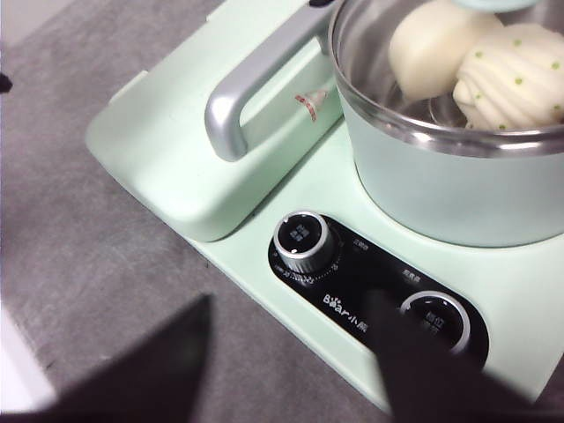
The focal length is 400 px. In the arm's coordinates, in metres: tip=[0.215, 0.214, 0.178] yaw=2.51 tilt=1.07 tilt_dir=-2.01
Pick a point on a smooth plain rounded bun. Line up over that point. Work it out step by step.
Smooth plain rounded bun: at (434, 45)
Spot straight below the gripper: (354, 392)
Error right in the image ≈ 0.073 m
Error up in the image ≈ 0.153 m
Image right, in the arm's axes = (cos(yaw), sin(yaw)) = (cos(2.51), sin(2.51)) = (-0.807, 0.590)
Image up, in the arm's axes = (-sin(yaw), cos(yaw)) = (-0.590, -0.807)
Move = error right × image right + error up × image up = 0.073 × (-0.807, 0.590) + 0.153 × (-0.590, -0.807) = (-0.149, -0.080) m
Target = tip + move = (0.215, 0.214) + (-0.149, -0.080) = (0.066, 0.134) m
Distance to move = √((-0.149)² + (-0.080)²) = 0.169 m
Lined up before moving (within 0.02 m)? 0.169 ≥ 0.02, so no
